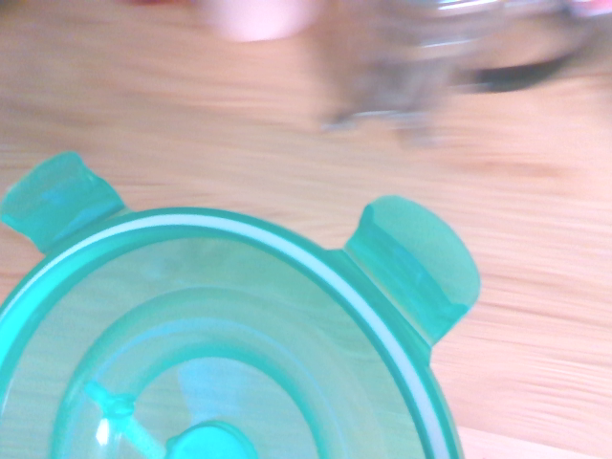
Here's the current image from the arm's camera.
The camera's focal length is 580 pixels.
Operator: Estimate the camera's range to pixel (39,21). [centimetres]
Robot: ~38.9 centimetres
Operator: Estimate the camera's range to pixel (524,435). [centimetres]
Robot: ~33.1 centimetres
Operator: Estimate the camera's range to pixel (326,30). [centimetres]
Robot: ~38.1 centimetres
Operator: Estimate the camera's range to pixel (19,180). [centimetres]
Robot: ~36.5 centimetres
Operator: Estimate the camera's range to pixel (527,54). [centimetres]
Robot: ~37.4 centimetres
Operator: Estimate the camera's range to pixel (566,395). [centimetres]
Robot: ~33.5 centimetres
